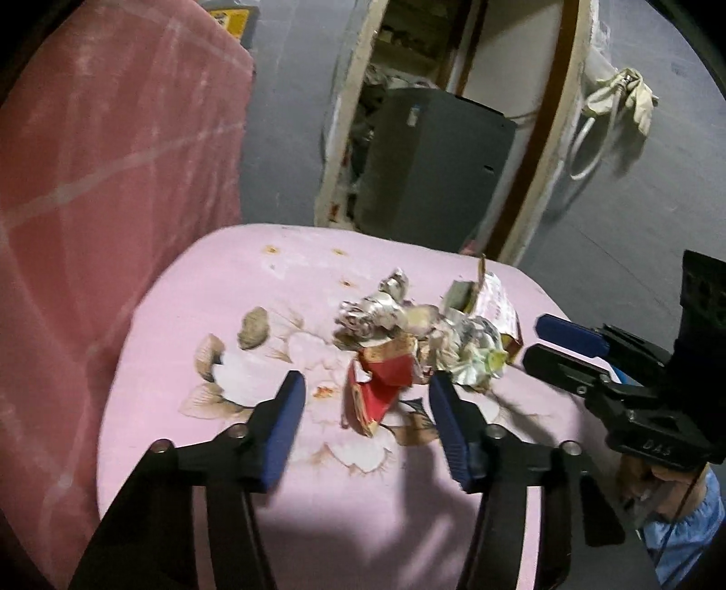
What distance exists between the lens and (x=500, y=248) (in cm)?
98.5

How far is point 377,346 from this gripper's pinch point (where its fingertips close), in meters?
0.02

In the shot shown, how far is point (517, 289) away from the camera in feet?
1.04

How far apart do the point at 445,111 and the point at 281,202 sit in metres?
0.77

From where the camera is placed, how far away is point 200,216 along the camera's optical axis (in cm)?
31.8

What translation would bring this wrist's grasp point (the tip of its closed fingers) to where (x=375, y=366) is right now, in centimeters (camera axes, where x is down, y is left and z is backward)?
(-0.4, -0.6, -0.8)

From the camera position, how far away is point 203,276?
0.19 meters

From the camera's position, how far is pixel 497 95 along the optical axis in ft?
3.55

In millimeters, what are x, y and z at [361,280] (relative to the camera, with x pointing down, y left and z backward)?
(-23, 3, -248)

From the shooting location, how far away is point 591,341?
0.14 meters

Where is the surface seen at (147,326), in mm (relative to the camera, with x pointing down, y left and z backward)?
(14, 147, -145)

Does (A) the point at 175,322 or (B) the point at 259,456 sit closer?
(B) the point at 259,456

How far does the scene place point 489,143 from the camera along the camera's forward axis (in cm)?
100.2

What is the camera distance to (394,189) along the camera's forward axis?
1131 mm

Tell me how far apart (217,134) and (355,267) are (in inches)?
11.07

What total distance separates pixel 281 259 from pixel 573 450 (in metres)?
0.23

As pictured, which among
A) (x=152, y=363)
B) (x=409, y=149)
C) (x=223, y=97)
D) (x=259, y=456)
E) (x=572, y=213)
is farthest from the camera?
(x=409, y=149)

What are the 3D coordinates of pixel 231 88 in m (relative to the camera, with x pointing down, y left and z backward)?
(-0.317, 0.194, -0.277)

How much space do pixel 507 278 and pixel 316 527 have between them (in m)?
0.36

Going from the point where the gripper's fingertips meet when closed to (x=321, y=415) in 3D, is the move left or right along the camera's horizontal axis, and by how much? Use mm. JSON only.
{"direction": "left", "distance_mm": 21}

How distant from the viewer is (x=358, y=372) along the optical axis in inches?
5.63

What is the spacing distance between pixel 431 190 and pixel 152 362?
1.18 m

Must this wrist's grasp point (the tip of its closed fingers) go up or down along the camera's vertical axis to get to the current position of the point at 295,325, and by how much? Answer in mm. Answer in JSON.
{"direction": "up", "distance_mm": 22}

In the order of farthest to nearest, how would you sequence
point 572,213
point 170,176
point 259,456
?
1. point 572,213
2. point 170,176
3. point 259,456

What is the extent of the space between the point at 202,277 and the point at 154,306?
0.149 ft

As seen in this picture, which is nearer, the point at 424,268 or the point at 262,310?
the point at 262,310

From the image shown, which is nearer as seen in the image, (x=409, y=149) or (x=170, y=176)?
(x=170, y=176)
